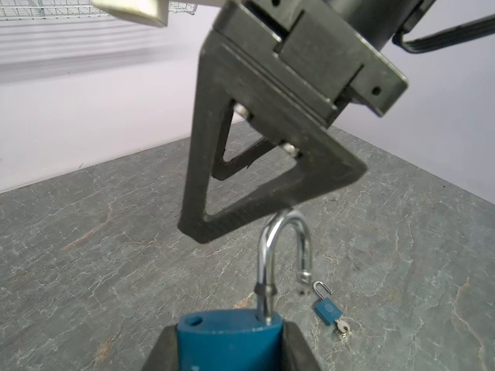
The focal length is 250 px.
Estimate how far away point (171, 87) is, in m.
0.594
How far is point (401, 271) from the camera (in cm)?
37.1
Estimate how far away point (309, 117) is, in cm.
8.1
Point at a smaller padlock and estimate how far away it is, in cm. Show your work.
Pixel: (327, 310)
Edges: (314, 282), (333, 322)
Size in pixels = √((333 − 314)² + (322 − 282)²) = 44 px
Physical size ≈ 5.4 cm
Depth = focal length × physical size / size in pixels = 250 × 5.4 / 44 = 30.7 cm
